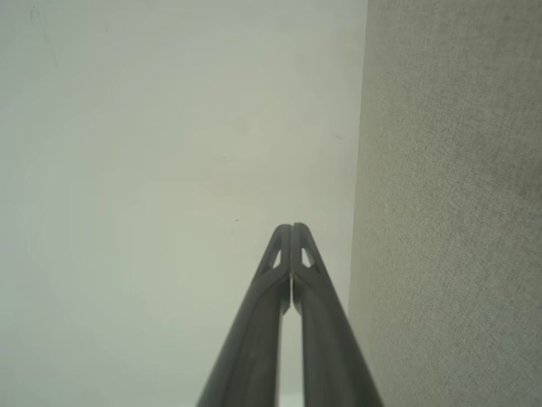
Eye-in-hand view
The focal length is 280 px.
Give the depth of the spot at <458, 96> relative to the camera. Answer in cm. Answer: 17 centimetres.
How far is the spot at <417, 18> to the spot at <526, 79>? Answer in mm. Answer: Around 135 millimetres, point to point.
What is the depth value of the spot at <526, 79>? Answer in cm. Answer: It's about 12 centimetres away.
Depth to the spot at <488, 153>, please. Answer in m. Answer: 0.15 metres or so.
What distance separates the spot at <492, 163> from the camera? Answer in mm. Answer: 145 millimetres, roughly.
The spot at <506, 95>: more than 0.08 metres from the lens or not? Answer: yes
